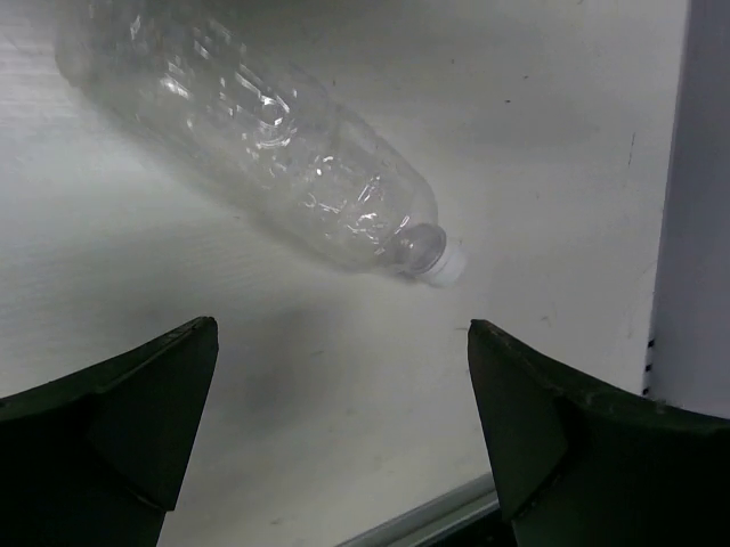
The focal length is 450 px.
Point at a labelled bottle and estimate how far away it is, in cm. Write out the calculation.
Location: (244, 116)
Edge pixels: (226, 192), (308, 77)
Apparent size = √((308 − 226)² + (192 − 77)²) = 141 px
Real size ≈ 7.5 cm
Depth = focal length × real size ÷ apparent size = 450 × 7.5 ÷ 141 = 23.9 cm
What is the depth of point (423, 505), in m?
0.36
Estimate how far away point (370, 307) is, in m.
0.29
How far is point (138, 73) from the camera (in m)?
0.20
